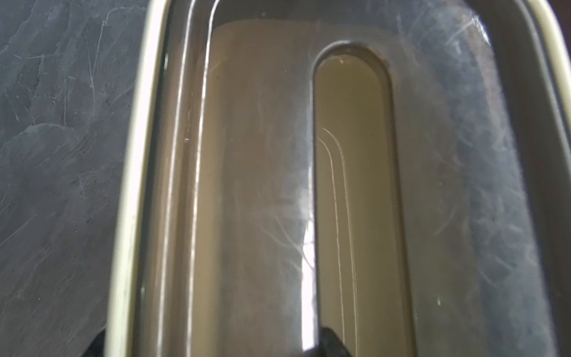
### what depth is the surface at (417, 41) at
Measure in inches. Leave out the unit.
4.4

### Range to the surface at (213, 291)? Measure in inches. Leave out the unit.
3.4

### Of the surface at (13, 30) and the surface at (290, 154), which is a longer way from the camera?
surface at (13, 30)

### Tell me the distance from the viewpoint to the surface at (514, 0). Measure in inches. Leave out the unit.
4.4

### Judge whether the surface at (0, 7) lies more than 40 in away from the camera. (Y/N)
N.

